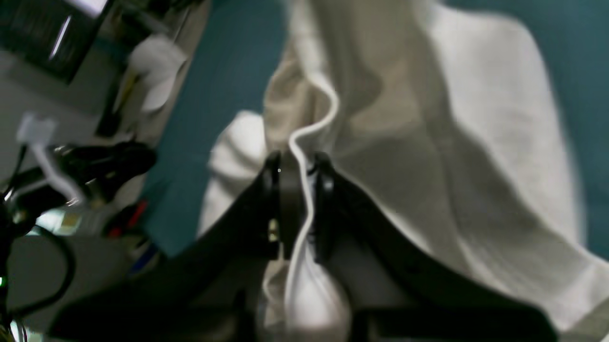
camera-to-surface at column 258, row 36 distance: 41.1 cm
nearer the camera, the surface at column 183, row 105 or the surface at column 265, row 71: the surface at column 265, row 71
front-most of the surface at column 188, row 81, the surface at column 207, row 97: the surface at column 207, row 97
